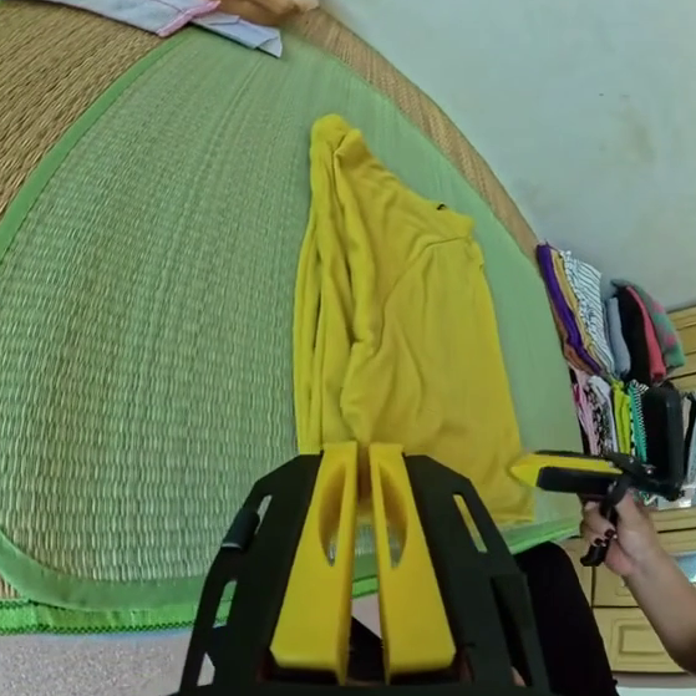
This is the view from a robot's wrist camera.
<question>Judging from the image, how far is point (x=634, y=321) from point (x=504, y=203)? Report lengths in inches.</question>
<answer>37.2</answer>
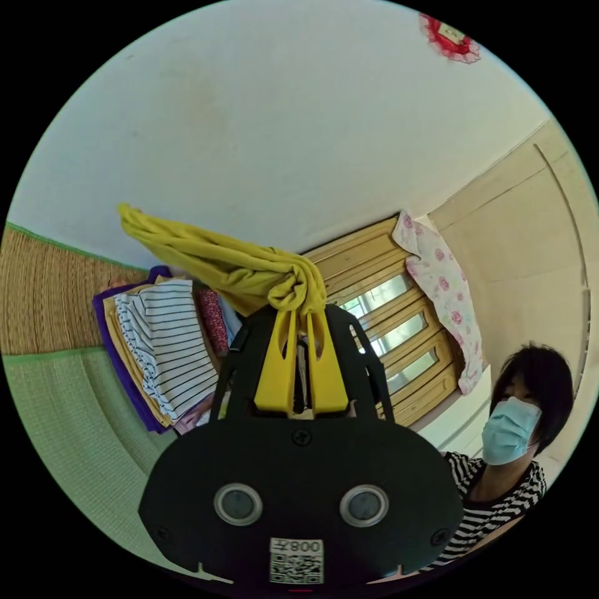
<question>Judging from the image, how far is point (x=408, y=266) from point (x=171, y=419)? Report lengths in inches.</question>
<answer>73.1</answer>
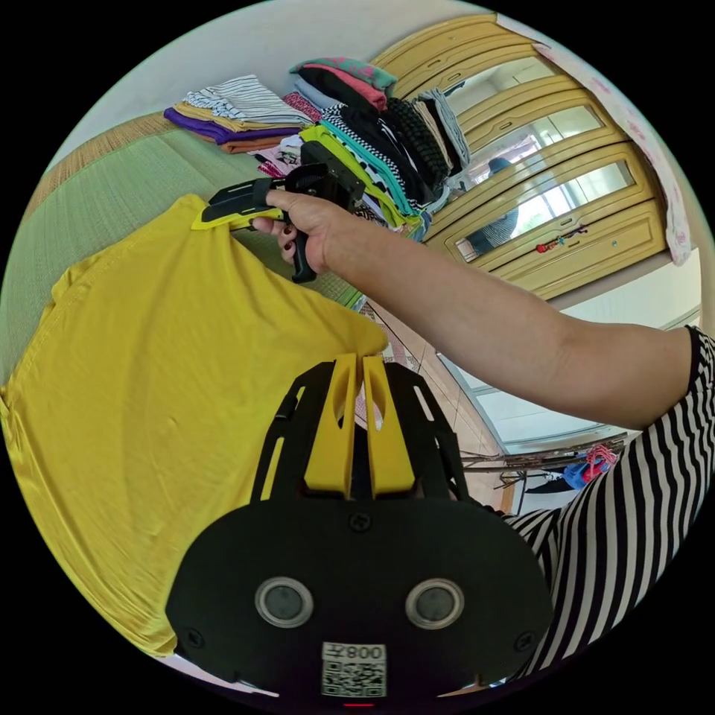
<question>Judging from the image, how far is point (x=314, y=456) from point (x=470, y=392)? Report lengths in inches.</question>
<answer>96.4</answer>
